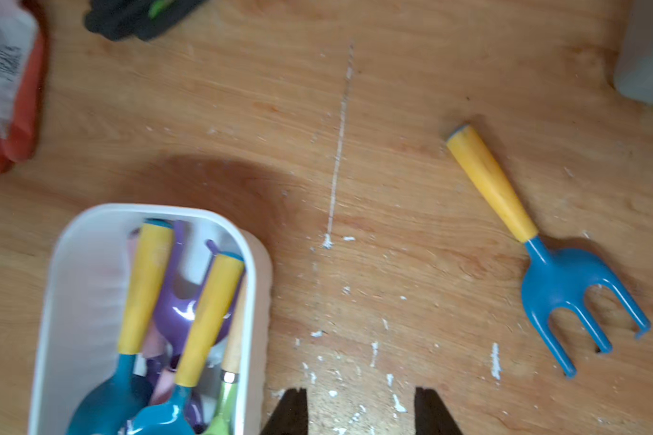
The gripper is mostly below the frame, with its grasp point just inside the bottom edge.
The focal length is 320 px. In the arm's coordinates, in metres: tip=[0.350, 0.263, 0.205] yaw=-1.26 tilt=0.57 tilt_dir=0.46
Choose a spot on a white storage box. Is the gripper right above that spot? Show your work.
White storage box: at (90, 265)
Spot straight below the gripper: (390, 313)
Gap right in the image ≈ -0.253 m
Gap up in the image ≈ 0.037 m
Image right, in the arm's axes = (cos(yaw), sin(yaw)) = (cos(-1.26), sin(-1.26)) = (0.306, -0.952)
Image up, in the arm's axes = (-sin(yaw), cos(yaw)) = (0.952, 0.306)
Move = gap right × image right + gap up × image up = -0.253 × (0.306, -0.952) + 0.037 × (0.952, 0.306) = (-0.042, 0.252) m
New position = tip + move = (0.350, 0.263) + (-0.042, 0.252) = (0.308, 0.515) m
Length of the move = √((-0.042)² + 0.252²) = 0.255 m
Lined up (within 0.02 m)? 0.255 ≥ 0.02, so no
